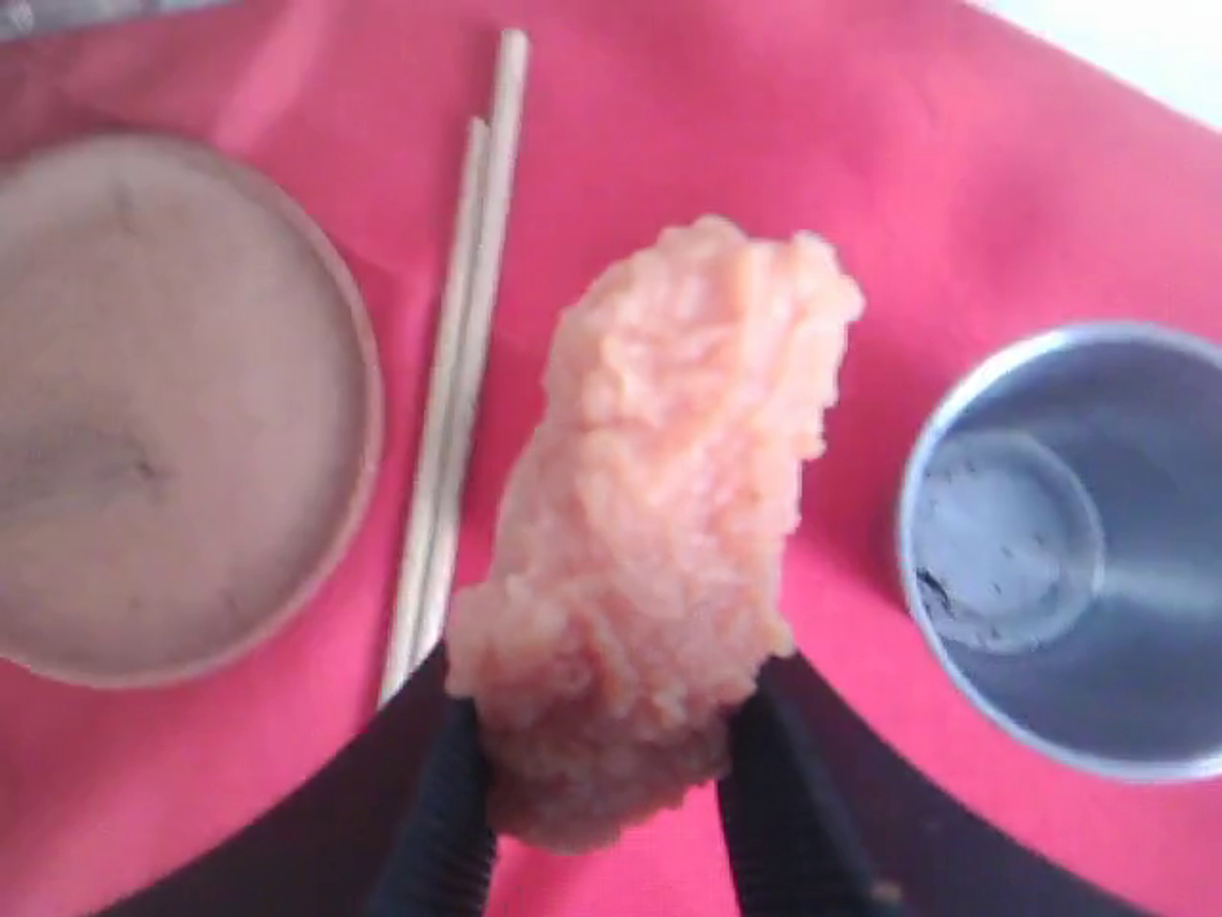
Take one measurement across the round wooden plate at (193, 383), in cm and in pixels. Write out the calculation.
True size ≈ 14.8 cm
Edges: (190, 144), (190, 675)
Size in pixels = 675 − 144 = 531 px
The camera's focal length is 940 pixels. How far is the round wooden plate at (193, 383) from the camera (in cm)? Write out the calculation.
Depth = focal length × true size / size in pixels = 940 × 14.8 / 531 = 26.2 cm
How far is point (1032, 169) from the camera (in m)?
0.25
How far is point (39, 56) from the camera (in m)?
0.29
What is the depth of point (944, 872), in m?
0.06
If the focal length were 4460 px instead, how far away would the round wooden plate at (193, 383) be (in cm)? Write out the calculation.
Depth = focal length × true size / size in pixels = 4460 × 14.8 / 531 = 124.3 cm
